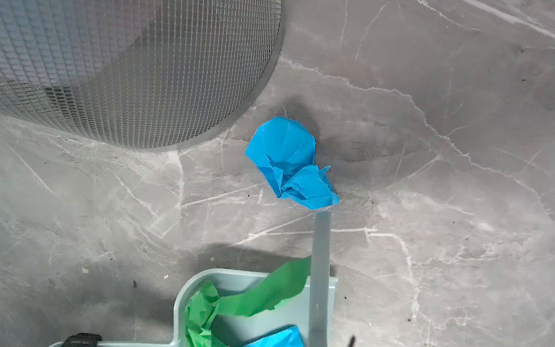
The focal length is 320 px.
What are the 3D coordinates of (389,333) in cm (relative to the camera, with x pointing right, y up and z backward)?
(8.3, -11.1, -22.4)

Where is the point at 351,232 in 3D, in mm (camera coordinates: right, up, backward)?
(59, -43, -240)

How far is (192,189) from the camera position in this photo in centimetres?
27.1

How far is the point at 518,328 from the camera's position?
0.207 m

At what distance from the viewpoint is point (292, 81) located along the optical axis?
0.268 metres

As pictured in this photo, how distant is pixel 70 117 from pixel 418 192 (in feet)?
0.767

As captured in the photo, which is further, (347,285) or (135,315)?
(135,315)

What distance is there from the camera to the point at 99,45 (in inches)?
6.46

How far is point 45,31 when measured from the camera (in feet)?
0.464

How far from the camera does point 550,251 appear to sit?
0.689 feet

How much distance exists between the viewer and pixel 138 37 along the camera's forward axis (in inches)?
6.92

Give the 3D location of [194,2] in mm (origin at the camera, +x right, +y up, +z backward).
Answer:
(-43, 86, -183)

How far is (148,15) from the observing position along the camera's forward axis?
0.171 meters

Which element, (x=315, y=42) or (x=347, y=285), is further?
(x=315, y=42)

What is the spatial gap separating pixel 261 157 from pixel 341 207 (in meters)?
0.072

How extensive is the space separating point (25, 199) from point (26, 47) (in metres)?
0.206

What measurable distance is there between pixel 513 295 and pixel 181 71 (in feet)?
0.870

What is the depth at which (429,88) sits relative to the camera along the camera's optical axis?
24.5 centimetres

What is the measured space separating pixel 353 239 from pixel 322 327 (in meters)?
0.150

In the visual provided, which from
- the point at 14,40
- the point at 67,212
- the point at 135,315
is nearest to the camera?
the point at 14,40

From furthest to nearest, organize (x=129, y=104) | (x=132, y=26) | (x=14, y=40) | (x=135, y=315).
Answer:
(x=135, y=315) > (x=129, y=104) > (x=132, y=26) > (x=14, y=40)

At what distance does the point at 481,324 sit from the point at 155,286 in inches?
9.78

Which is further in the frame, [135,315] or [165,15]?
[135,315]
